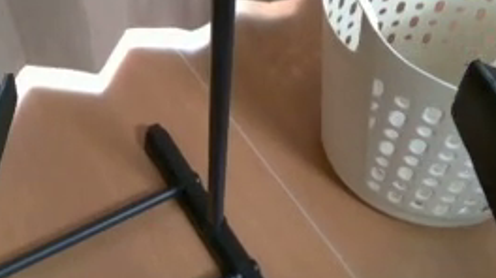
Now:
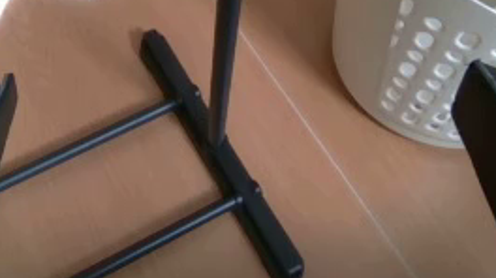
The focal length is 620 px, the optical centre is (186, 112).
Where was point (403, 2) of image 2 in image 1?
[374, 84]
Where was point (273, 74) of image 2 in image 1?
[268, 162]
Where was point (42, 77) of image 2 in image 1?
[54, 168]
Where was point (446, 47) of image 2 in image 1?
[416, 123]
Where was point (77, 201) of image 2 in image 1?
out of view
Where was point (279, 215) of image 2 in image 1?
out of view
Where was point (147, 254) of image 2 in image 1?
out of view
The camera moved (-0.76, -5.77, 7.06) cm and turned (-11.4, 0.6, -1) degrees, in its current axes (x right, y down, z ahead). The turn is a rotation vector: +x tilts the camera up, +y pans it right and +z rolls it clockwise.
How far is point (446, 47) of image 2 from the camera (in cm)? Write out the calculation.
Same point in image 1: (416, 123)
Lens distortion: small
Corrected for the turn = (416, 123) rotated by (11.4, -0.6, 1) degrees = (413, 3)
Disparity in y = 3 - 47 = -44 px
Pixels from centre = 3 - 112 = -109 px
Depth = (focal length * move down - pixels from centre * move ahead) / disparity = (620 * (-5.77) - (-109) * 7.06) / (-44) = (-3577.4 - (-769.54)) / (-44) = -2807.86 / (-44) = 63.8 cm
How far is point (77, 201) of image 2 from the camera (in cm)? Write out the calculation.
Same point in image 1: out of view, so can't triangulate
Depth ~ 82.4 cm
